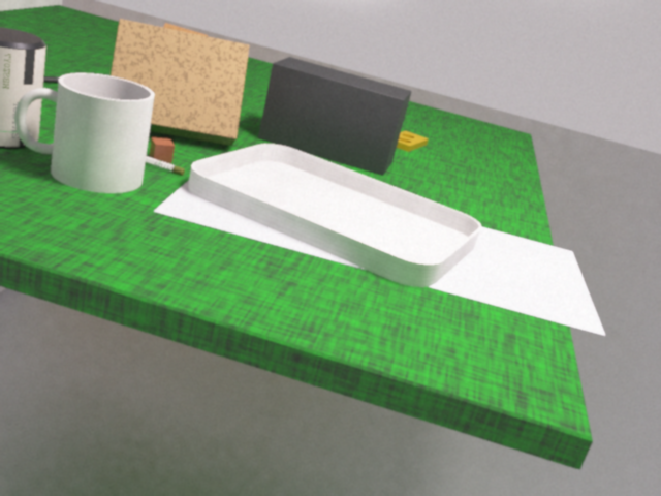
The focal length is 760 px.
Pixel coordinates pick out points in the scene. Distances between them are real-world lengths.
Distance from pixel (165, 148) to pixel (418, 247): 302 mm
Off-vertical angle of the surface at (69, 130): 0°
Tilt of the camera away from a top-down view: 67°
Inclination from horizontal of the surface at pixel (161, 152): 90°
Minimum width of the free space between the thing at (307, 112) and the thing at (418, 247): 78 mm
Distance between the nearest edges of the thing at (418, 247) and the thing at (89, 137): 47 mm
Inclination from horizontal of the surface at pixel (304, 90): 90°
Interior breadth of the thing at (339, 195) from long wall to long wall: 184 mm
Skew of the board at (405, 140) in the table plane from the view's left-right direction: 61°
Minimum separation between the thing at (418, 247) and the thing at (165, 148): 49 mm
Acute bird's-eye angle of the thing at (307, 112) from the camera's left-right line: 14°
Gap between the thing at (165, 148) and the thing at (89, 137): 41 mm
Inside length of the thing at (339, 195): 282 mm
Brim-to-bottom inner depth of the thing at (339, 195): 22 mm
